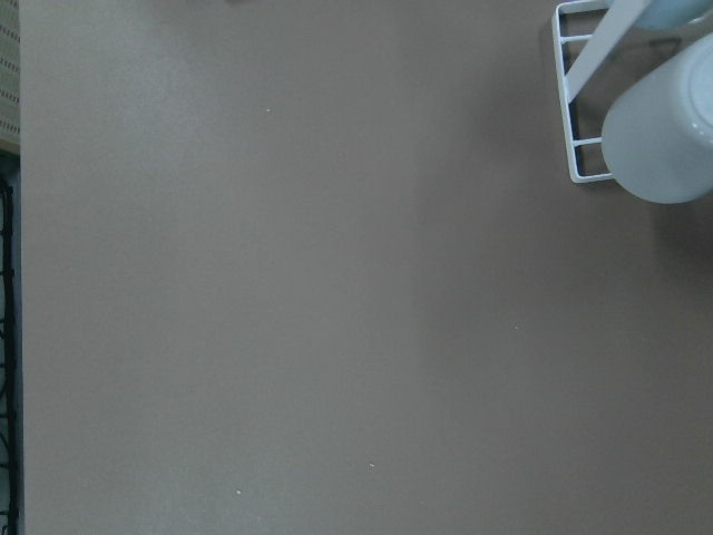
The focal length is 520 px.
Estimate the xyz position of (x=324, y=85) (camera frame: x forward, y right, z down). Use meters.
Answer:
(0.413, -0.025, -0.147)

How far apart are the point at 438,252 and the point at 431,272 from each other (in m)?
0.016

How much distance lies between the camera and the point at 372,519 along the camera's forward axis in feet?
1.292

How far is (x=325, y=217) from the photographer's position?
1.336 feet

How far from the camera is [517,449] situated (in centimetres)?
38.1

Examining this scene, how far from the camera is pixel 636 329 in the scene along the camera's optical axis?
1.226 ft

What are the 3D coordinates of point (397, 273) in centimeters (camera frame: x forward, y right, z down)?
(39.7, 3.1, 0.3)

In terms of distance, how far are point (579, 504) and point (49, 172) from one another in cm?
50.1

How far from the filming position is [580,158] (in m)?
0.382

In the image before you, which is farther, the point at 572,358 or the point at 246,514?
the point at 246,514

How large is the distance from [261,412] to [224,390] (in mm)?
35

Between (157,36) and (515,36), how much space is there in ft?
0.958

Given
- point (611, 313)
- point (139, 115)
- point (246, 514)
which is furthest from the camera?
point (139, 115)

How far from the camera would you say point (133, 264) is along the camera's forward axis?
0.428 meters

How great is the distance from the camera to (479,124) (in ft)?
1.297

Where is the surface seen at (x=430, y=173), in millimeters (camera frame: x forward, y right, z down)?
(398, 57, -74)

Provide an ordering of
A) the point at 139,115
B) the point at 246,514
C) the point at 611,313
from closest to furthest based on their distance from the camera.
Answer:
the point at 611,313 → the point at 246,514 → the point at 139,115

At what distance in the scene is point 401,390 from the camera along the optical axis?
0.394 metres

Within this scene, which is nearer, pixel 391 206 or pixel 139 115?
pixel 391 206

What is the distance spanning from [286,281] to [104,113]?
8.49 inches

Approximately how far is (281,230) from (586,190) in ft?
0.766

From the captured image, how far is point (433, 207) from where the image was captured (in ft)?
1.299

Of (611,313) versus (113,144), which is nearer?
(611,313)
